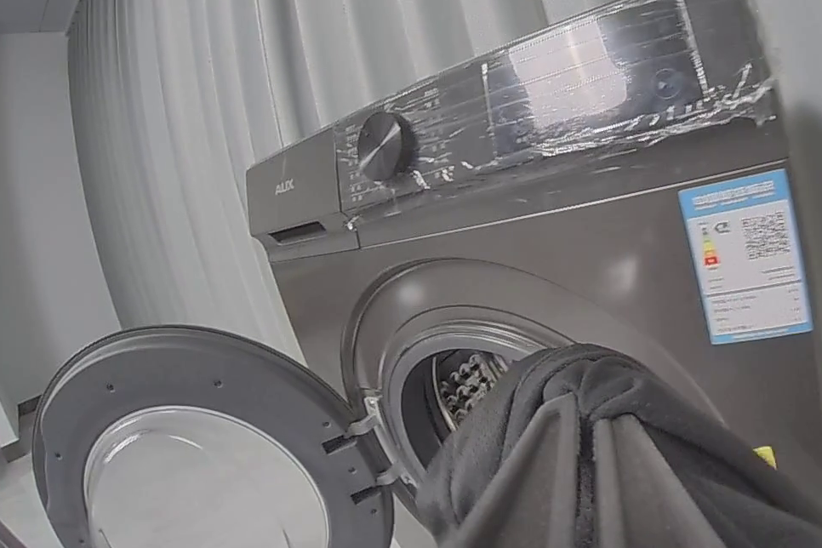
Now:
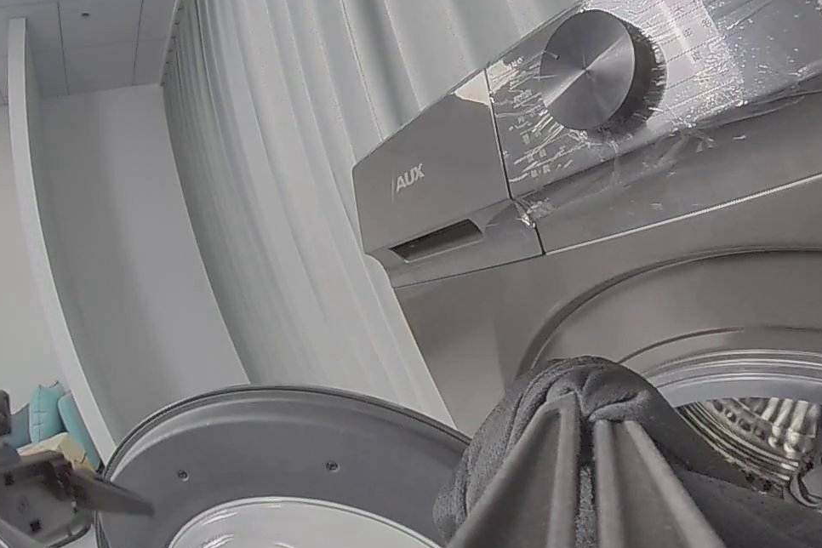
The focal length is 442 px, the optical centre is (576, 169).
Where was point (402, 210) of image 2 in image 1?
[279, 208]
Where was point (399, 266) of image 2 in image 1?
[274, 247]
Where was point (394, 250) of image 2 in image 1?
[271, 235]
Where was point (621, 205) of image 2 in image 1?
[398, 224]
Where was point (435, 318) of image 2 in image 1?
[296, 287]
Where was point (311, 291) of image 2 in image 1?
[199, 261]
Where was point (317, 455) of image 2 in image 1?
[207, 375]
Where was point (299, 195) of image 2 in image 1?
[195, 167]
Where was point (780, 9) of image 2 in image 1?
[474, 132]
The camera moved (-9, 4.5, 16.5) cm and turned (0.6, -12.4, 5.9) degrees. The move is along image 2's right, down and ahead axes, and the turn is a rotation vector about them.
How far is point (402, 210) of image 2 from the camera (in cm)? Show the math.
Same point in image 1: (279, 208)
Lens distortion: too large to triangulate
Depth by eye ~ 33.6 cm
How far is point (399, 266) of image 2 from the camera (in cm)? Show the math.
Same point in image 1: (274, 247)
Lens distortion: too large to triangulate
Depth by eye ~ 37.6 cm
